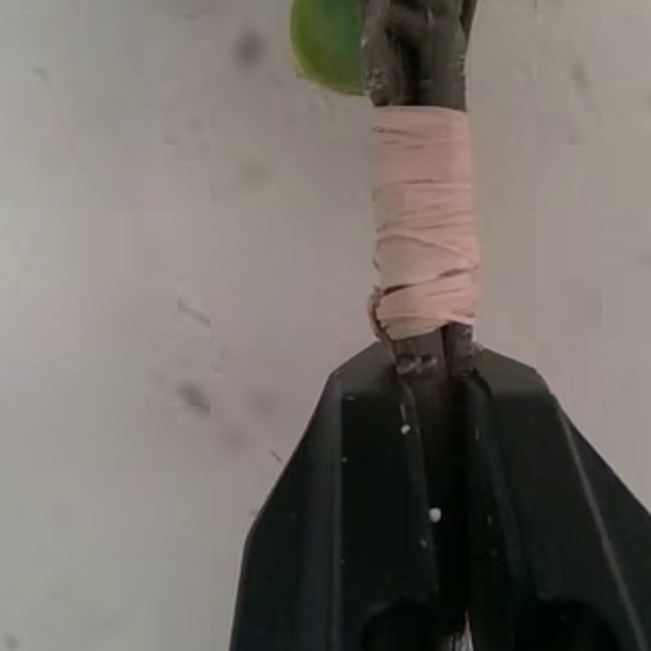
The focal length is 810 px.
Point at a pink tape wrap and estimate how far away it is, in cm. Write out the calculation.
Pixel: (423, 217)
Opposite edges: (424, 107), (424, 333)
Size in the image = 333 - 107 = 226 px
Physical size ≈ 2.6 cm
Distance from the camera = focal length × physical size / size in the image = 810 × 2.6 / 226 = 9.3 cm
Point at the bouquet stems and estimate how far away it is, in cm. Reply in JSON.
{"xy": [407, 5], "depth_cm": 9.4}
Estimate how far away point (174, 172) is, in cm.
14.4
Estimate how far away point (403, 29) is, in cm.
9.3
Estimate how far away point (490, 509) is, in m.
0.070
